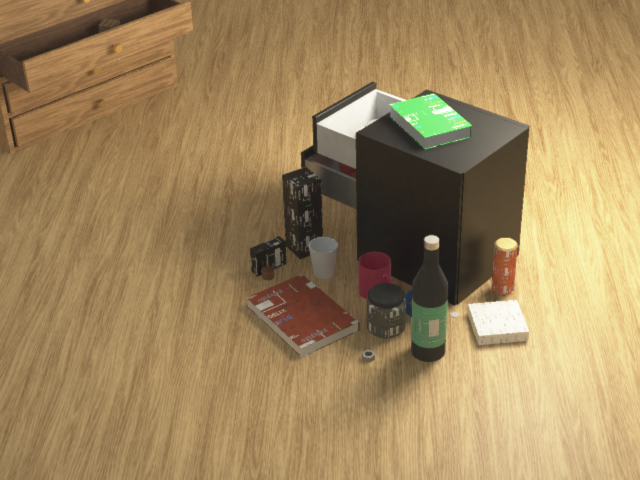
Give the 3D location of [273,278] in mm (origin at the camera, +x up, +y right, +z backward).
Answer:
(-93, -113, -2875)

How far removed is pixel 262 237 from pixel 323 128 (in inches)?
14.17

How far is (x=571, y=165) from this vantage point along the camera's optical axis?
327.4 centimetres

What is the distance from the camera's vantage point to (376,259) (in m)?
2.815

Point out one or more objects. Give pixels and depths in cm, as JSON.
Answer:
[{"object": "box", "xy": [302, 210], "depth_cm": 286.5}, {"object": "jar", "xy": [386, 310], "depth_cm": 262.8}]

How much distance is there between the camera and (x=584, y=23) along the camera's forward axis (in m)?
4.039

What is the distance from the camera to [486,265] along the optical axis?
281.2 centimetres

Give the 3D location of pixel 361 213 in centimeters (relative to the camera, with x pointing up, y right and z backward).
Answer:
(6.4, 9.9, -284.1)

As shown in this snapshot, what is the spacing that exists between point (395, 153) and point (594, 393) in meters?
0.682

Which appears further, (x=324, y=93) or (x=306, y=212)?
(x=324, y=93)

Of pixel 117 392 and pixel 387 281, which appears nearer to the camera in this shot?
pixel 117 392

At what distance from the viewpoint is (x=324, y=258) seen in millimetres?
2825

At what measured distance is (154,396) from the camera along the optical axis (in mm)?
2537

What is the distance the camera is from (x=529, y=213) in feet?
10.113

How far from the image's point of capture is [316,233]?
2.926 meters

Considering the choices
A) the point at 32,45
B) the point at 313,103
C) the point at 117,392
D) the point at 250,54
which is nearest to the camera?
the point at 117,392

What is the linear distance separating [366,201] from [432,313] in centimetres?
39.6

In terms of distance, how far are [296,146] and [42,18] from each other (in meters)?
0.791
